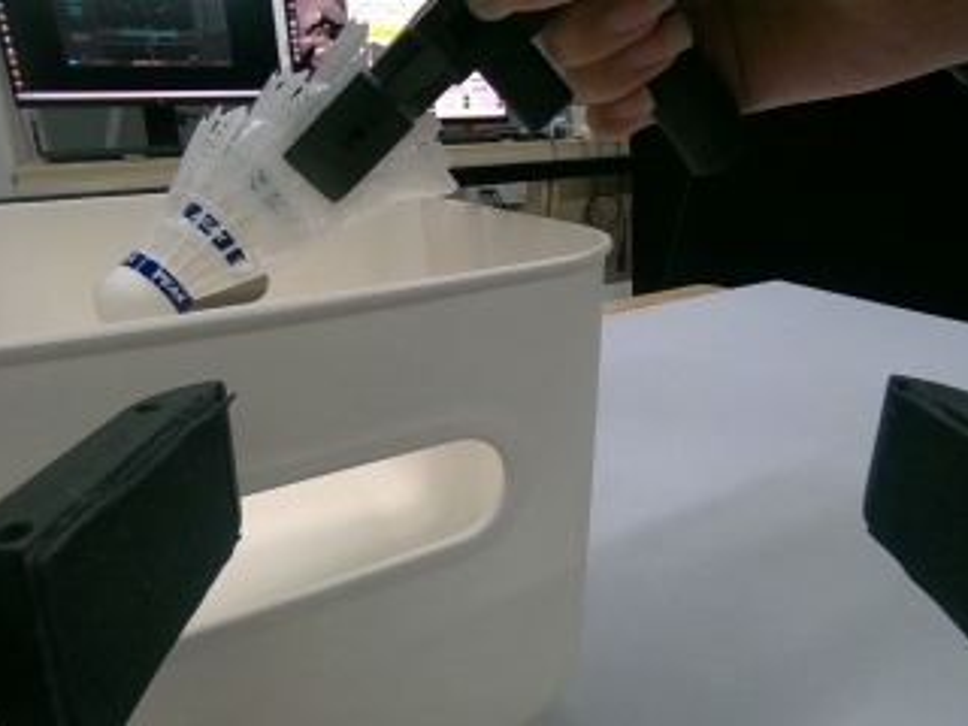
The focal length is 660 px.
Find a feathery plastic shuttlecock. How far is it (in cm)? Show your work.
Position in the image: (243, 219)
Endpoints: (209, 112), (288, 255)
Apparent size = sqrt((288 - 209)^2 + (255 - 112)^2) = 163 px
Real size: about 5.5 cm
Distance from the camera = focal length * real size / apparent size = 660 * 5.5 / 163 = 22.3 cm
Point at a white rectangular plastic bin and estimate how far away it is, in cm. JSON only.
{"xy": [406, 361], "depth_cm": 13.3}
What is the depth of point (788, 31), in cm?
20.7
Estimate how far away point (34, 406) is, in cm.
10.2
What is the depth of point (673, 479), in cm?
34.2
